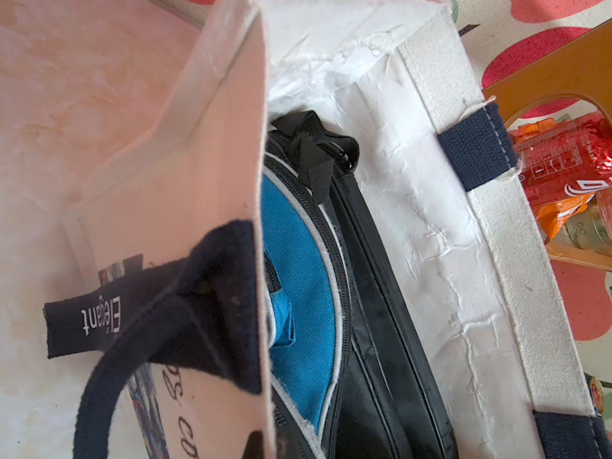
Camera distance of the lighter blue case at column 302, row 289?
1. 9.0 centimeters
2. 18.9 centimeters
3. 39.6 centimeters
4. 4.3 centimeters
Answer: 2.
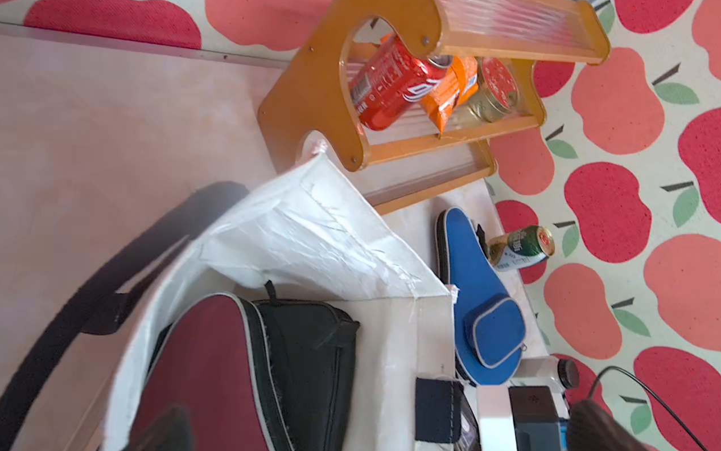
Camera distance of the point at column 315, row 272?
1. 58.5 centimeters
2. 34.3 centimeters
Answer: 2.
